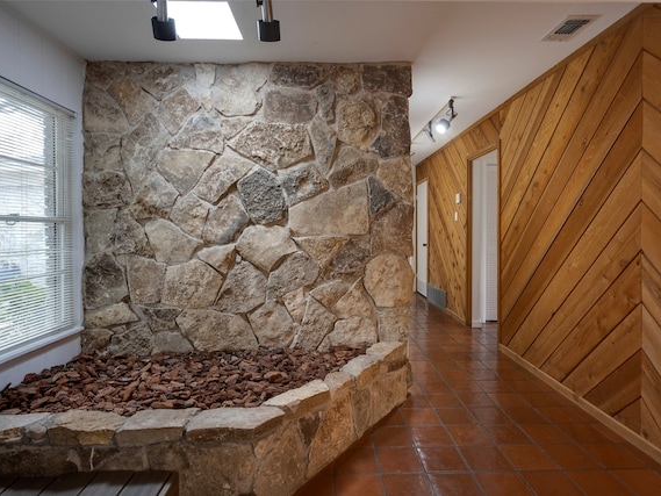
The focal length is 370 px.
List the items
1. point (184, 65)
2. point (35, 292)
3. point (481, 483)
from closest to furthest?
point (481, 483) < point (35, 292) < point (184, 65)

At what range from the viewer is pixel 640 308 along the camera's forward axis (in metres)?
2.02

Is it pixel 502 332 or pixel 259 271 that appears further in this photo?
pixel 502 332

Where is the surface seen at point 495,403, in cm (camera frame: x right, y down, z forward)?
(116, 109, 258)

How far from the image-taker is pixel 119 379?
2137 millimetres

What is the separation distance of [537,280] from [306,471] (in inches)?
90.4

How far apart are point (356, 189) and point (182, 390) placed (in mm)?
1627

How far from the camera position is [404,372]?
2.57 metres

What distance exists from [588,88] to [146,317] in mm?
3339

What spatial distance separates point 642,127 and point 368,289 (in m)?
1.80

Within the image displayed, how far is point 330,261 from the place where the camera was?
254cm

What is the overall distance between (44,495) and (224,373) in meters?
0.93

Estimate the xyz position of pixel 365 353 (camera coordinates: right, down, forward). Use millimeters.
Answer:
(230, 695, 2412)

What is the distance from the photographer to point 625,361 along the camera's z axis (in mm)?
2119

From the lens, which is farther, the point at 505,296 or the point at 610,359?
the point at 505,296

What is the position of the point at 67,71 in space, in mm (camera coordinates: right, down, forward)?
(-1693, -1140, 2348)

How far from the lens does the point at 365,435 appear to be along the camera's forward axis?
2192 mm

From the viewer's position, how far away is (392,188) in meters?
2.56

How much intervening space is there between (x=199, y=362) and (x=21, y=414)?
0.89 meters

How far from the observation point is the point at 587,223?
7.94ft

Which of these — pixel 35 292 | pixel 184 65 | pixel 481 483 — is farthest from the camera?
pixel 184 65

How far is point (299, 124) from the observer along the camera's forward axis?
2.51 metres

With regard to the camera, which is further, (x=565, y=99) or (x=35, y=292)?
(x=565, y=99)
